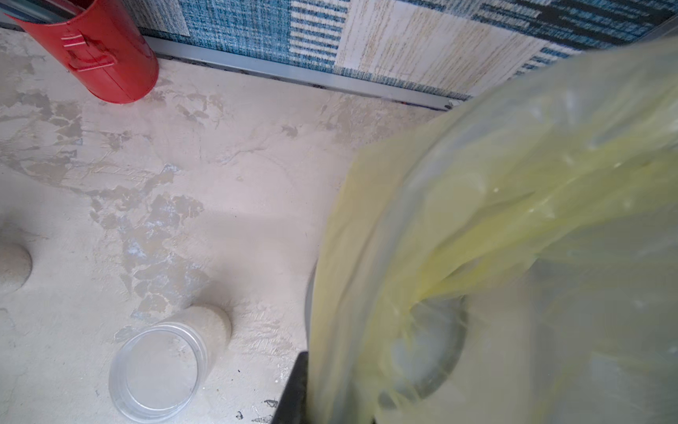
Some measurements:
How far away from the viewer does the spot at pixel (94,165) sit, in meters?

0.313 m

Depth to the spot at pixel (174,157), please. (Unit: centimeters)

33.6 cm

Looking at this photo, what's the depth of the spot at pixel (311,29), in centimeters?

36.3 cm

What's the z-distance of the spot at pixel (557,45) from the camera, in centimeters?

36.7 cm

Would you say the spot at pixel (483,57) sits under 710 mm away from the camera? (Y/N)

Y

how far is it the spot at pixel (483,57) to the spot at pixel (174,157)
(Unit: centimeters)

43.9 cm

